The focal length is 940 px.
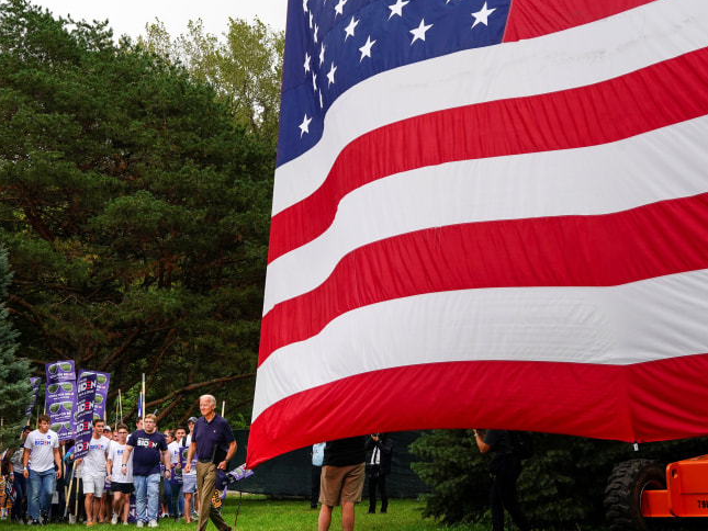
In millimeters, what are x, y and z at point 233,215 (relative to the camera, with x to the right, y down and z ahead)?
(-3709, -1534, 28972)

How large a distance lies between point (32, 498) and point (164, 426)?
942 inches

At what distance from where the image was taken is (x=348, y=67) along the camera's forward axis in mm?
7155

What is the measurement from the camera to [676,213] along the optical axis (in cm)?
548

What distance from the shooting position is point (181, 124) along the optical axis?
29.8 meters

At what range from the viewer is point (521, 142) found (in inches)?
240

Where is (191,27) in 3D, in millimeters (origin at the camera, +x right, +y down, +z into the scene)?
(-7449, -10895, 43218)

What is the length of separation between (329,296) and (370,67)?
5.74 feet

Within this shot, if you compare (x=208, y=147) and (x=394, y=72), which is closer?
(x=394, y=72)

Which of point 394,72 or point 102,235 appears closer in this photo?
point 394,72

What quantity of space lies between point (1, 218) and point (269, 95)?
15.6m

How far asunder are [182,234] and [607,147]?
24.6 meters

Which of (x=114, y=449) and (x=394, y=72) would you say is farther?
(x=114, y=449)

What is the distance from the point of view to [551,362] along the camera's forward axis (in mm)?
5758

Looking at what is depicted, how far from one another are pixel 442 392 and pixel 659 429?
1363 mm

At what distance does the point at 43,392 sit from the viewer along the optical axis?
1194 inches

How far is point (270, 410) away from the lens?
7435 millimetres

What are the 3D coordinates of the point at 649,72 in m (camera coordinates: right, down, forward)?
(1.76, -1.15, 5.65)

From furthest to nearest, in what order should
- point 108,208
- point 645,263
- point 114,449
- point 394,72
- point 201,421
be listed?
point 108,208 → point 114,449 → point 201,421 → point 394,72 → point 645,263

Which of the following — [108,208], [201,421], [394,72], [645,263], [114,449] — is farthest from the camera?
[108,208]

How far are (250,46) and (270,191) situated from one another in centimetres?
1437

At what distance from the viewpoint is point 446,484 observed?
1303 cm

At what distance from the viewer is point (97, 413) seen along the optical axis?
21.1 m
